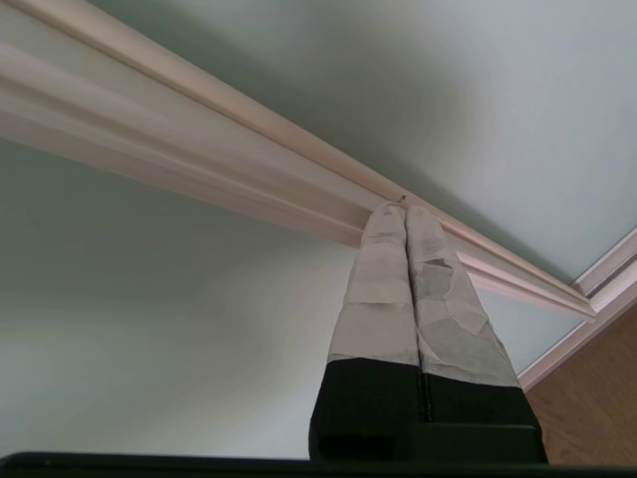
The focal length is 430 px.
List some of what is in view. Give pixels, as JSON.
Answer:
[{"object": "pale metal frame strip", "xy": [253, 159]}]

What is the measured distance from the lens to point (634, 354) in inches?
20.93

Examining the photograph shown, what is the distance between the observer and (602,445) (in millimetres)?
530

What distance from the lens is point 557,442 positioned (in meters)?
0.562

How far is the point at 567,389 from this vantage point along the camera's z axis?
0.569 metres

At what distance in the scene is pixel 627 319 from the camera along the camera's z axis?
0.544m
